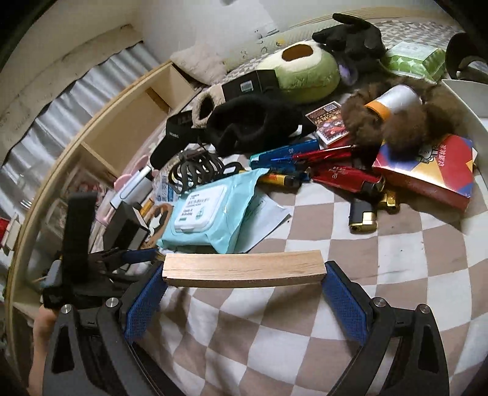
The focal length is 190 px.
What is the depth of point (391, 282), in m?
0.090
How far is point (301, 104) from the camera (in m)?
0.268
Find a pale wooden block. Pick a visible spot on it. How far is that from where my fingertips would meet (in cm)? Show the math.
Where the fingertips would meet: at (247, 261), depth ~ 12.9 cm
Pale wooden block: at (242, 268), depth ~ 10.4 cm
Ahead = object depth - fingertip depth = 10.4 - 12.9 = -2.5 cm
Right of the fingertips ~ -0.3 cm
Down from the fingertips ~ -0.3 cm
Straight-line distance = sqrt(ahead**2 + right**2 + down**2) = sqrt((-2.5)**2 + (-0.3)**2 + (-0.3)**2) = 2.5 cm
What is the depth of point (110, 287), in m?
0.123
